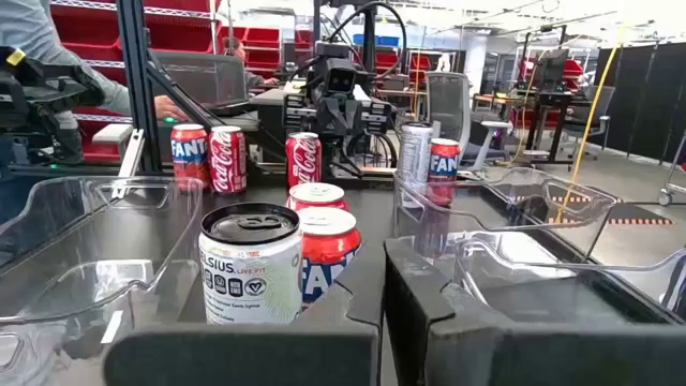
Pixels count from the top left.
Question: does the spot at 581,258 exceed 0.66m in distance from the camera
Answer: No.

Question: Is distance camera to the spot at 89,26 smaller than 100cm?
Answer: No.

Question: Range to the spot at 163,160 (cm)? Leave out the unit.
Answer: 75.1

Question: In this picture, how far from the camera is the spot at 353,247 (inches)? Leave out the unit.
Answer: 11.3

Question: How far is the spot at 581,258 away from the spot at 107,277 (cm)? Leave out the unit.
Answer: 60.7

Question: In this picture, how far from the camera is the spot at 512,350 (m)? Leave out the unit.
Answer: 0.036

